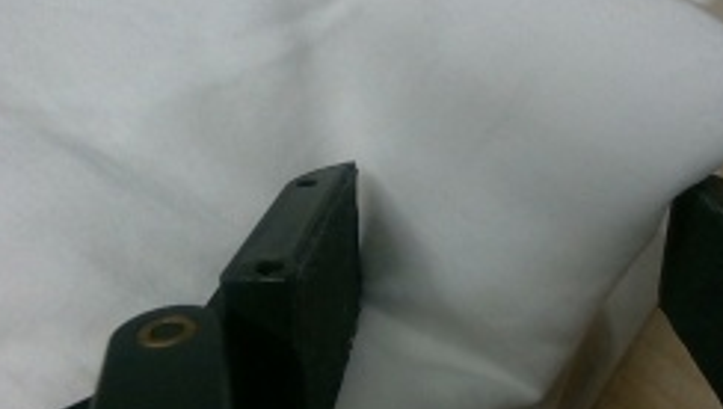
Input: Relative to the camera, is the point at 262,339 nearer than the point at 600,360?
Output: Yes.
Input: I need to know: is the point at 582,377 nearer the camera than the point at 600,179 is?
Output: No.
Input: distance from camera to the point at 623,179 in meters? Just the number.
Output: 0.087
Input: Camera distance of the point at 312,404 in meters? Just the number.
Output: 0.075
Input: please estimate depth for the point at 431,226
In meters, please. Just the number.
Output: 0.097
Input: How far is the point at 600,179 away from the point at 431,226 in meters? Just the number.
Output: 0.026
